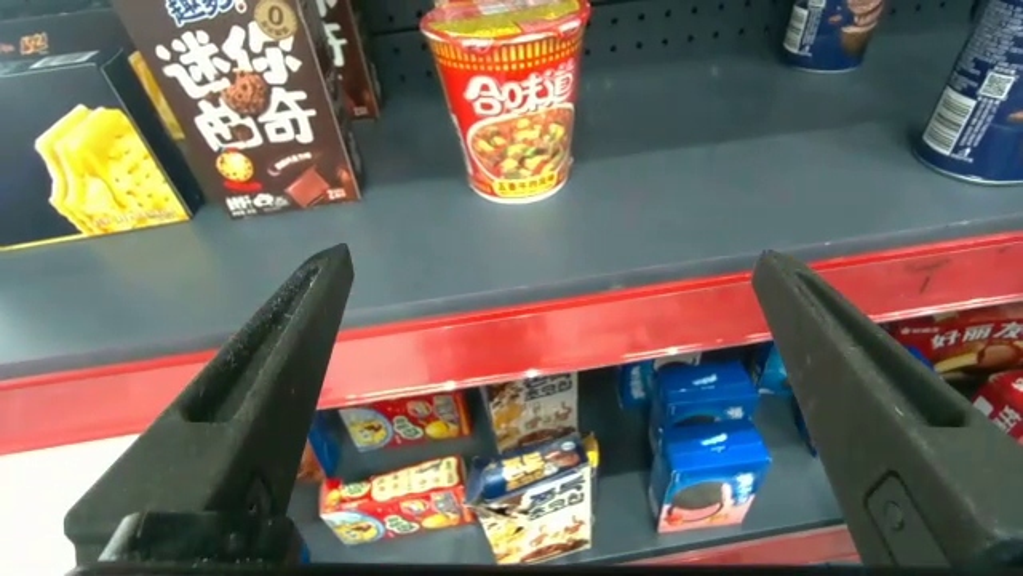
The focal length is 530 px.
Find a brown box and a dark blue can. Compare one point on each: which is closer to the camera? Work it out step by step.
Brown box: at (232, 50), depth ≈ 27.4 cm
Dark blue can: at (967, 146), depth ≈ 31.5 cm
Compare the depths: 27.4 < 31.5
Closer to the camera: brown box
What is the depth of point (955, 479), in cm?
7.0
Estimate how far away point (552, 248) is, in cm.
30.2
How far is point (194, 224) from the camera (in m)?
0.343
